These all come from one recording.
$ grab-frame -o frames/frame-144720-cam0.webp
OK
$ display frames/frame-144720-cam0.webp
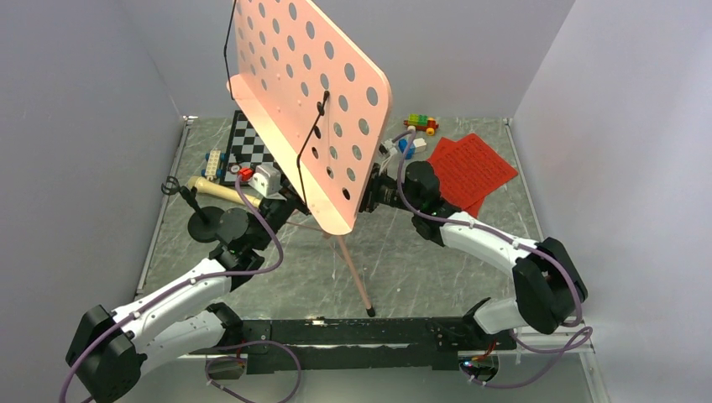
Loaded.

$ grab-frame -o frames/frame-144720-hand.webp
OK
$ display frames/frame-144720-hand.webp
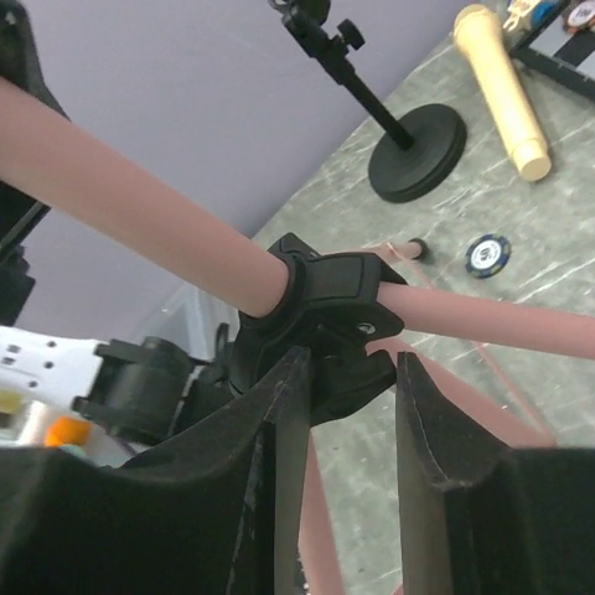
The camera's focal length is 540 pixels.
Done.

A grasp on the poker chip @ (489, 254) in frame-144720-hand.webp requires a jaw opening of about 4 cm.
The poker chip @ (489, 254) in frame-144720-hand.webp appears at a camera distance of 44 cm.
